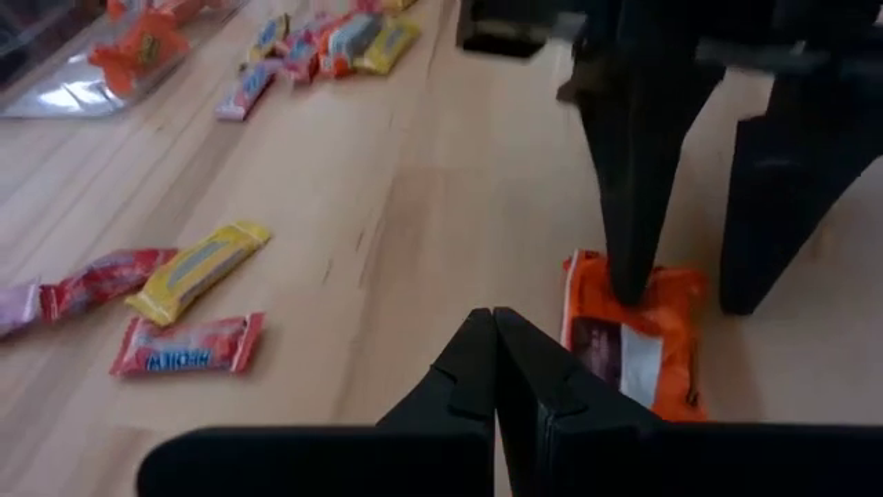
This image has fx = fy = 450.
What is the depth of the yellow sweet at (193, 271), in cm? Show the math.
Real size ≈ 6.1 cm
Edge pixels: (144, 314), (251, 222)
Size in pixels = sqrt((251 - 144)^2 + (314 - 222)^2) = 141 px
Distance = focal length * real size / size in pixels = 450 * 6.1 / 141 = 19.5 cm
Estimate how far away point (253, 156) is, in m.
0.262
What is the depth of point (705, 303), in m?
0.160
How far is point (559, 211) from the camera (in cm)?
19.8
